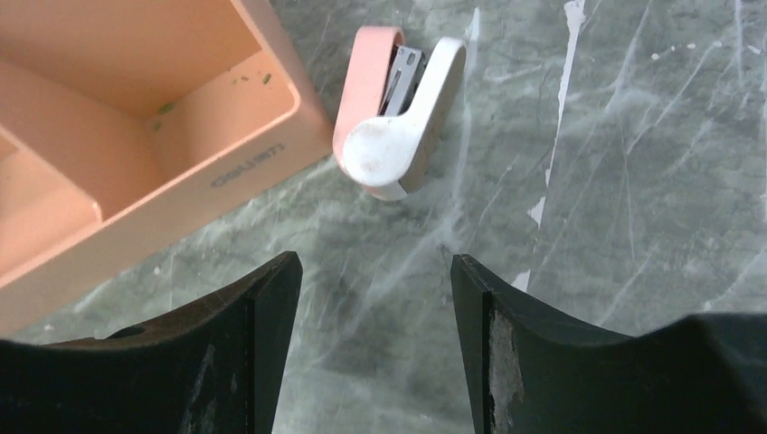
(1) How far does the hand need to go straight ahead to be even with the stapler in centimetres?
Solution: approx. 4.6 centimetres
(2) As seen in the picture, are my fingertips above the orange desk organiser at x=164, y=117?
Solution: no
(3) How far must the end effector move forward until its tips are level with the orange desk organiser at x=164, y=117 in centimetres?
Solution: approx. 7.1 centimetres
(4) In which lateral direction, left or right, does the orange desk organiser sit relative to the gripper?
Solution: left
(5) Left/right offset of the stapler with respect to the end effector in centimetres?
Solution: 0.9 centimetres to the right
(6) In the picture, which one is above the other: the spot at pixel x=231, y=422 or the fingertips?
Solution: the fingertips
